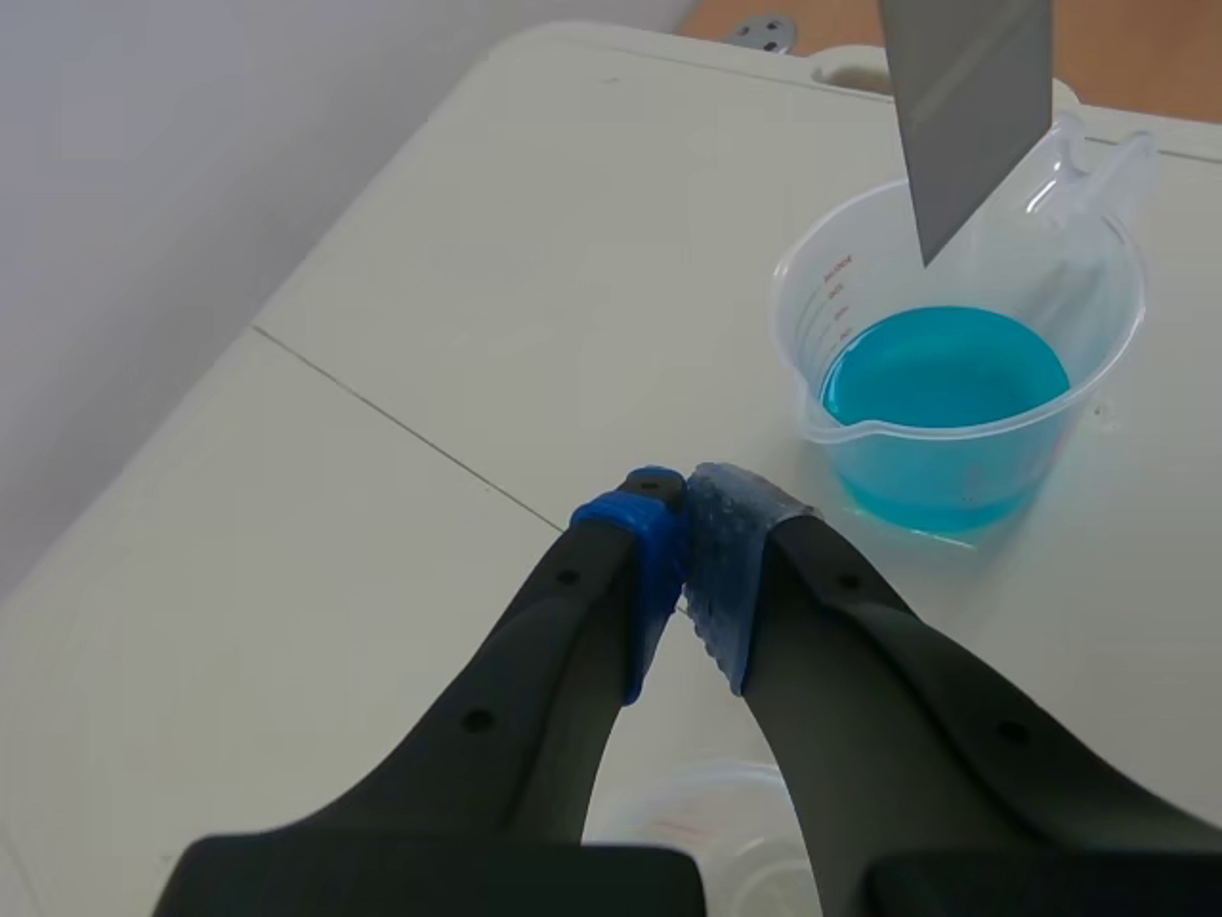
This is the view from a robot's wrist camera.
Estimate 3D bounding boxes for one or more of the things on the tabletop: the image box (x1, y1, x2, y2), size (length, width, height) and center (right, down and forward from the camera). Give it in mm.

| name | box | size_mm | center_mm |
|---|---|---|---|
| clear plastic measuring cup | [771, 115, 1157, 531] | [116, 98, 85] | [112, -36, 249] |

